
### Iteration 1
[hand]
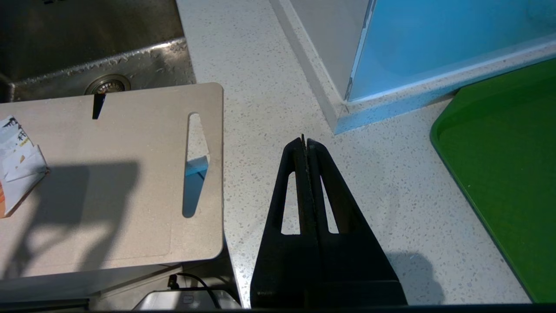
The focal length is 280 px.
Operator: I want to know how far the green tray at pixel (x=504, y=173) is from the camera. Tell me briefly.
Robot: Depth: 346 mm.
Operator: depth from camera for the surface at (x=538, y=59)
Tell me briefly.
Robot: About 400 mm.

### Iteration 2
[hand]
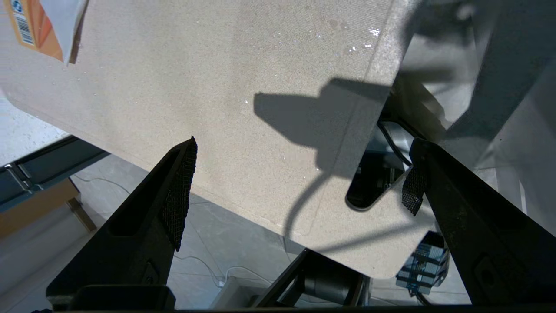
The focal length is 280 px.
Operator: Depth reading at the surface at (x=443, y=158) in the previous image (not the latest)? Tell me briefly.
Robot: 350 mm or so.
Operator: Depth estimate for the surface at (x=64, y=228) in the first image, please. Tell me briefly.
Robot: Roughly 327 mm.
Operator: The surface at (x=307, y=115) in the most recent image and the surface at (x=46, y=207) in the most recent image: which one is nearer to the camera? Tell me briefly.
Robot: That would be the surface at (x=307, y=115) in the most recent image.
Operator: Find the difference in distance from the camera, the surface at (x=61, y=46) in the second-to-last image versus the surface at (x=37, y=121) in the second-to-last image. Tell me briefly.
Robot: Roughly 300 mm farther from the camera.
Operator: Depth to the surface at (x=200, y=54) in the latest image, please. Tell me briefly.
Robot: I'd say 149 mm.
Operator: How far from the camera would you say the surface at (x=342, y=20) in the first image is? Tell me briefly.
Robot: Close to 301 mm.
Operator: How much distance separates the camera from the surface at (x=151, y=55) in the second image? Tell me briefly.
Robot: The surface at (x=151, y=55) in the second image sits about 161 mm away.
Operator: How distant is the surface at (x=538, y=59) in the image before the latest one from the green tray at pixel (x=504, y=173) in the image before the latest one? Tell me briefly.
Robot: They're about 190 mm apart.
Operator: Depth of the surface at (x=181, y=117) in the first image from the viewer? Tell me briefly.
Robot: Close to 390 mm.
